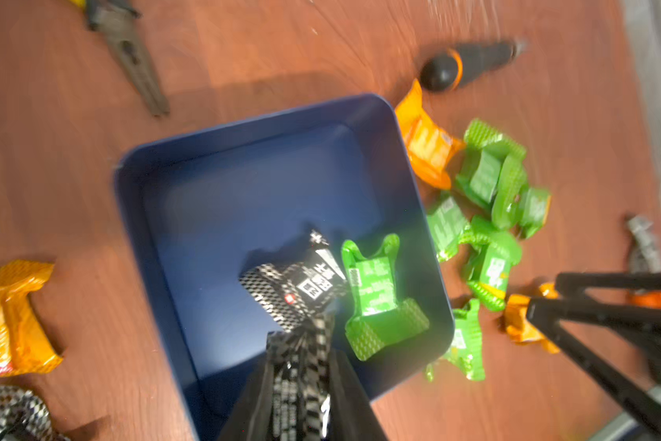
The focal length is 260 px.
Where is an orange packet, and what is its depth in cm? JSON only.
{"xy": [6, 341], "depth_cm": 14.9}
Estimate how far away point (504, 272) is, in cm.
27.0
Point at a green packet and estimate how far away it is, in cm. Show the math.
Location: (448, 223)
Edges: (440, 196), (456, 253)
Size in pixels = √((456 - 440)² + (253 - 196)²) = 59 px
Real size ≈ 5.6 cm
Depth = focal length × real size / size in pixels = 260 × 5.6 / 59 = 24.7 cm
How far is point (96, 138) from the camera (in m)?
0.188
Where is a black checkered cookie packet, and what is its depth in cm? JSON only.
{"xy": [11, 405], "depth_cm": 15.6}
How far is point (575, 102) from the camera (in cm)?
34.7
